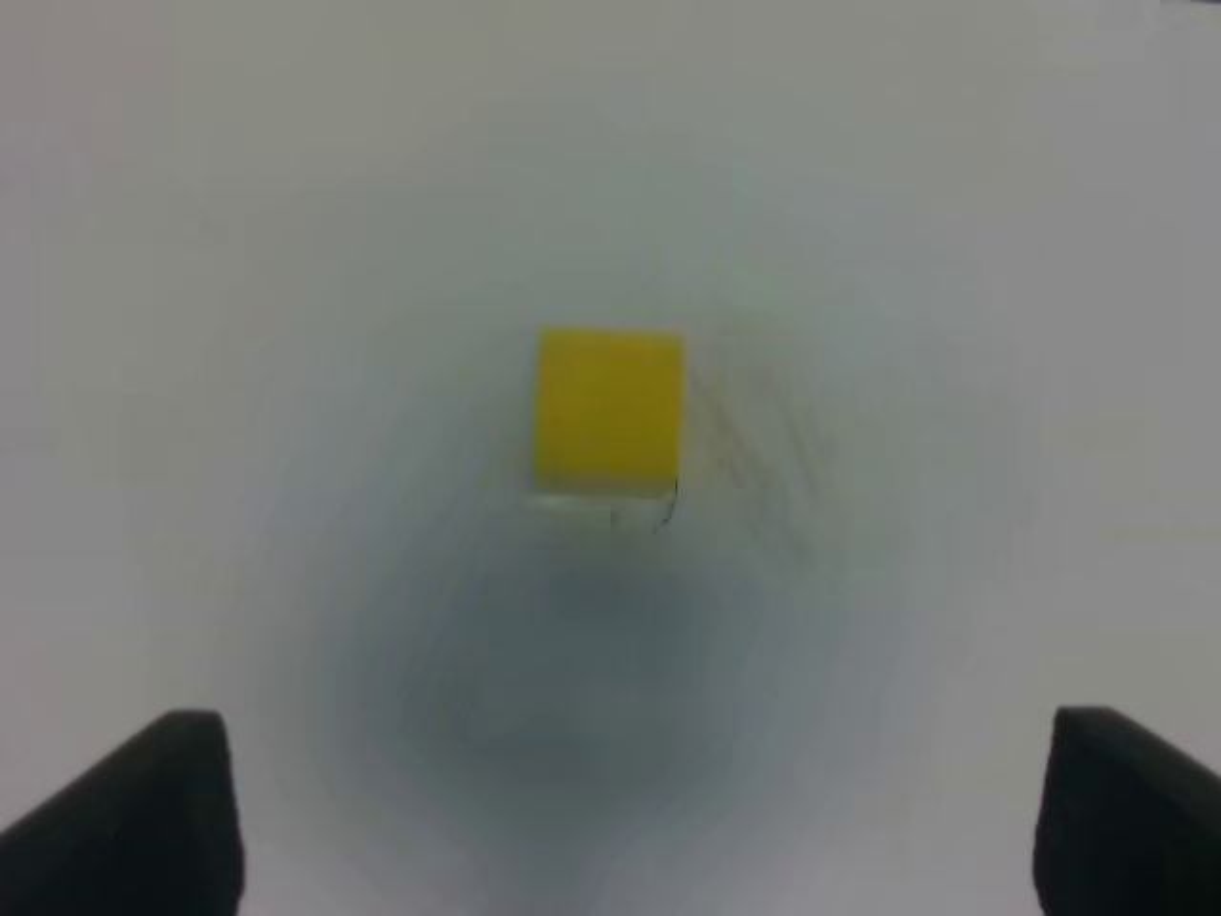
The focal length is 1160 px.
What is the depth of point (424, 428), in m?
0.353
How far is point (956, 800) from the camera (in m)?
0.341
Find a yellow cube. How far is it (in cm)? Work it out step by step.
Position in the image: (607, 409)
Endpoints: (604, 493), (613, 331)
Apparent span = √((613 - 604)² + (493 - 331)²) = 162 px
True span ≈ 4.6 cm
Distance from the camera = focal length × true span / apparent span = 1160 × 4.6 / 162 = 32.9 cm
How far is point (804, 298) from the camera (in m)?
0.366
